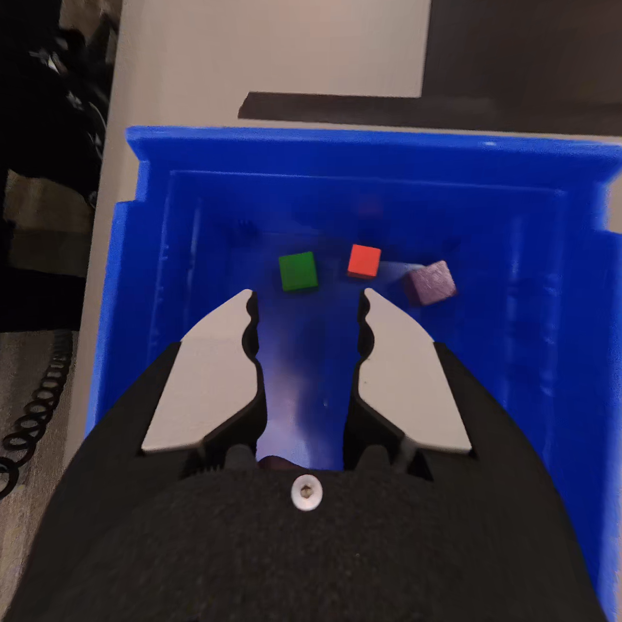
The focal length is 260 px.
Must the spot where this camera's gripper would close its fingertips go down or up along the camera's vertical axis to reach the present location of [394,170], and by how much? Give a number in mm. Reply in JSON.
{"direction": "up", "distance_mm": 58}

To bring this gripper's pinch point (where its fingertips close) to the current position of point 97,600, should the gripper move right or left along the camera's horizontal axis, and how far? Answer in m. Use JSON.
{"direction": "left", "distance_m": 0.029}

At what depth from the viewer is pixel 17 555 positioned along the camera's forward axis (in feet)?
3.318

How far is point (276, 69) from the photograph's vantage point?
0.729 ft

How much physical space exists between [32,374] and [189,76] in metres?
1.360

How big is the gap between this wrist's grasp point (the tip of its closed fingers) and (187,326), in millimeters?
84

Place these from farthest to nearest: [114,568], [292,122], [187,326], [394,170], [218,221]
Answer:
1. [292,122]
2. [218,221]
3. [187,326]
4. [394,170]
5. [114,568]

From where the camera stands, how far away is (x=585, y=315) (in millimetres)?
110

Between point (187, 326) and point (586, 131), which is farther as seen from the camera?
point (586, 131)

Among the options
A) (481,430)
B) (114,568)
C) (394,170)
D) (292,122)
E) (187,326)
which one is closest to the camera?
(114,568)

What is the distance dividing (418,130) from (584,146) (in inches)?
5.35

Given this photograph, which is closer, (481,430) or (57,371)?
(481,430)

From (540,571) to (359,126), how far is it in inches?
10.18

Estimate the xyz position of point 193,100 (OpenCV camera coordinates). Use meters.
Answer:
(-0.102, -0.184, 0.227)

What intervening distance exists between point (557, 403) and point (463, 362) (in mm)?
69

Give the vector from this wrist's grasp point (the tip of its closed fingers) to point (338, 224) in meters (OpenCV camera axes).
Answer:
(0.021, -0.052, 0.044)

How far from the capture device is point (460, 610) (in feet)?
0.121

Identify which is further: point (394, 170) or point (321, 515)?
point (394, 170)

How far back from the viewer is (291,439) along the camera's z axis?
207 mm

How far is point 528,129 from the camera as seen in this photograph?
0.201m

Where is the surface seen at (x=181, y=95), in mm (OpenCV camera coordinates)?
(-114, -189, 228)

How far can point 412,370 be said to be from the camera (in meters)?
0.080

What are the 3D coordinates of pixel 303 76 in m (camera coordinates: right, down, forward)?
(-0.006, -0.197, 0.220)

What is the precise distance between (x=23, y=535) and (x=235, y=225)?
1.632 metres

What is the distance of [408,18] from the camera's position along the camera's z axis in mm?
213

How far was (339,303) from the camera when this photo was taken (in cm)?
20.7

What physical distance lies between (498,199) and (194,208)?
17.4cm
